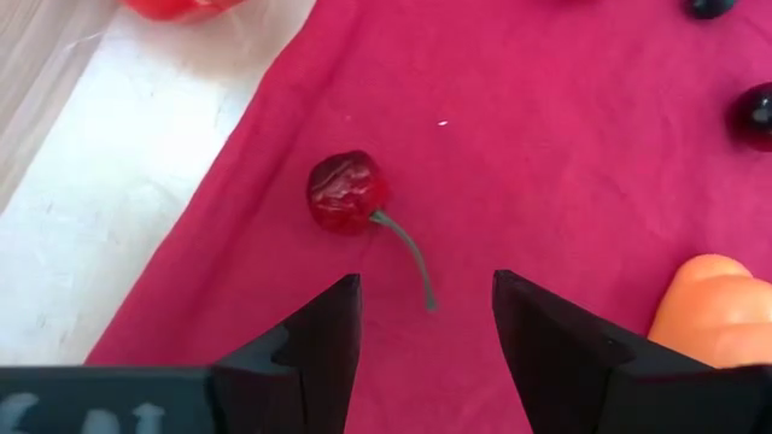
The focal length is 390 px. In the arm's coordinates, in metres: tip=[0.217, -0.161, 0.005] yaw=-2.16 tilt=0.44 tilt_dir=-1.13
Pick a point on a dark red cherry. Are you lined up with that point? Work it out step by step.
Dark red cherry: at (346, 192)
Where the gripper would land: (410, 281)
Gap right in the picture ≈ -0.021 m
Gap up in the picture ≈ 0.027 m
Picture right, in the arm's axes = (cos(yaw), sin(yaw)) = (cos(-2.16), sin(-2.16)) = (-0.556, -0.831)
Picture up, in the arm's axes = (-sin(yaw), cos(yaw)) = (0.831, -0.556)
Move = gap right × picture right + gap up × picture up = -0.021 × (-0.556, -0.831) + 0.027 × (0.831, -0.556) = (0.034, 0.002) m
Goal = tip + move = (0.217, -0.161) + (0.034, 0.002) = (0.251, -0.159) m
Distance to move = √(0.034² + 0.002²) = 0.034 m
Lined up (within 0.02 m)? 0.034 ≥ 0.02, so no
